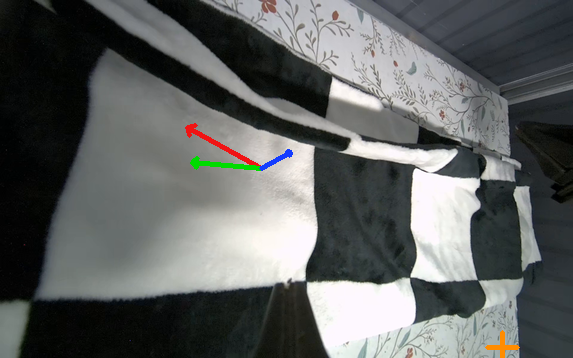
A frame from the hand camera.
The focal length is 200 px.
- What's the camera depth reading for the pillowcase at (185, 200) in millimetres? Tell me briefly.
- The pillowcase at (185, 200) is at a depth of 122 mm.
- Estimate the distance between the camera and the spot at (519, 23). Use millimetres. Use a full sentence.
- In this image, the depth of the spot at (519, 23) is roughly 304 mm.
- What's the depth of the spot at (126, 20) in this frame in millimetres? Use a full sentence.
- As far as I can tell, the spot at (126, 20) is 113 mm from the camera.
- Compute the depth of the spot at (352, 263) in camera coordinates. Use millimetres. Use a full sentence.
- The distance between the lens and the spot at (352, 263) is 180 mm.
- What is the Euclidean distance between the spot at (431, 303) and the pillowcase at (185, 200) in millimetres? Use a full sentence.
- The distance from the spot at (431, 303) to the pillowcase at (185, 200) is 286 mm.
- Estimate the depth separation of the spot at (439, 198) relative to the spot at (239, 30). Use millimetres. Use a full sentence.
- Along the optical axis, the spot at (439, 198) is offset behind the spot at (239, 30) by 125 mm.
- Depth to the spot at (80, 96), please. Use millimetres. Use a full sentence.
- The photo places the spot at (80, 96) at a depth of 104 mm.
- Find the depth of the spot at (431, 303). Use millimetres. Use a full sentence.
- Along the camera's viewing axis, the spot at (431, 303) is 235 mm out.
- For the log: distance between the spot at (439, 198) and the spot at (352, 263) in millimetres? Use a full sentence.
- distance from the spot at (439, 198) to the spot at (352, 263) is roughly 177 mm
